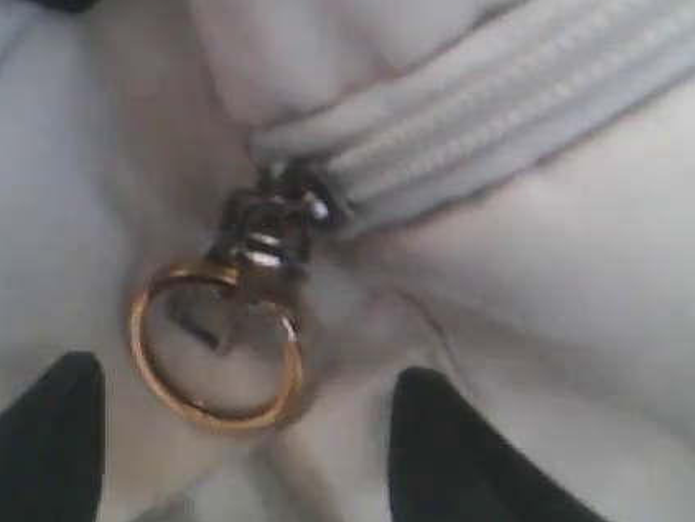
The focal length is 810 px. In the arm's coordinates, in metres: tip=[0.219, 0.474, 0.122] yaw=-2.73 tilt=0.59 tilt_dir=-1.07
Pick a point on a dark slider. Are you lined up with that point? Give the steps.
Dark slider: at (274, 229)
Where the gripper would land: (242, 419)
Error right in the image ≈ 0.004 m
Error up in the image ≈ 0.024 m
Image right, in the arm's axes = (cos(yaw), sin(yaw)) = (cos(-2.73), sin(-2.73)) = (-0.916, -0.400)
Image up, in the arm's axes = (-sin(yaw), cos(yaw)) = (0.400, -0.916)
Move = error right * image right + error up * image up = 0.004 * (-0.916, -0.400) + 0.024 * (0.400, -0.916) = (0.006, -0.024) m
New position = tip + move = (0.219, 0.474) + (0.006, -0.024) = (0.225, 0.450) m
Length of the move = sqrt(0.006^2 + (-0.024)^2) = 0.025 m
Lined up (within 0.02 m)? 0.025 >= 0.02, so no
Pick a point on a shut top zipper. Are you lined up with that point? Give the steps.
Shut top zipper: at (545, 89)
Where the gripper would land: (242, 419)
Error right in the image ≈ 0.035 m
Error up in the image ≈ 0.038 m
Image right, in the arm's axes = (cos(yaw), sin(yaw)) = (cos(-2.73), sin(-2.73)) = (-0.916, -0.400)
Image up, in the arm's axes = (-sin(yaw), cos(yaw)) = (0.400, -0.916)
Move = error right * image right + error up * image up = 0.035 * (-0.916, -0.400) + 0.038 * (0.400, -0.916) = (-0.017, -0.049) m
New position = tip + move = (0.219, 0.474) + (-0.017, -0.049) = (0.202, 0.425) m
Length of the move = sqrt((-0.017)^2 + (-0.049)^2) = 0.052 m
Lined up (within 0.02 m)? 0.052 >= 0.02, so no
